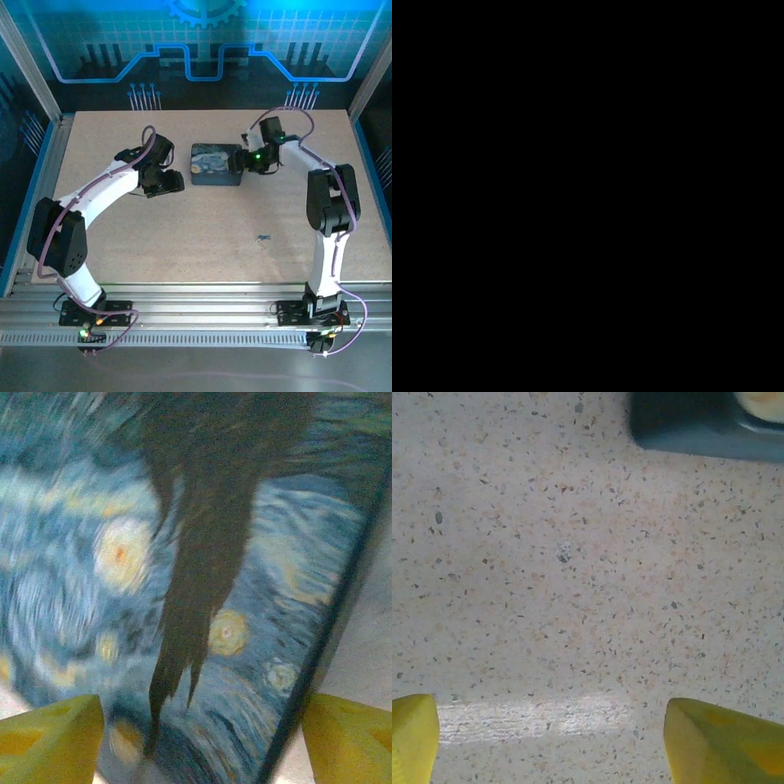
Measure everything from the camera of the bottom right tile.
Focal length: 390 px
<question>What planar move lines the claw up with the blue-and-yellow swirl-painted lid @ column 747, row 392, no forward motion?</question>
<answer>Jog 2.5 inches right and 2.7 inches up.</answer>
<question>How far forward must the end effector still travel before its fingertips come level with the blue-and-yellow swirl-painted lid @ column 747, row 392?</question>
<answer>2.9 inches or so.</answer>
